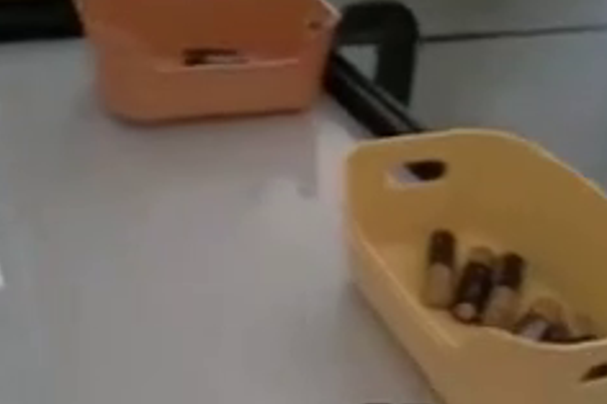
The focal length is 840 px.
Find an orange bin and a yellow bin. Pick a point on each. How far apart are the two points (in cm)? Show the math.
Orange bin: pixel (212, 42), depth ≈ 57.9 cm
Yellow bin: pixel (525, 389), depth ≈ 29.1 cm
Difference in the image plane ≈ 25.6 cm
Depth difference = 57.9 - 29.1 = 28.8 cm
Total distance = √(difference in the image plane² + depth difference²) = √(25.6² + 28.8²) = 38.5 cm
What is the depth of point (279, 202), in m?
0.451
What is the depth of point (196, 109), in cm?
51.1
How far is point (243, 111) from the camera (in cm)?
52.6
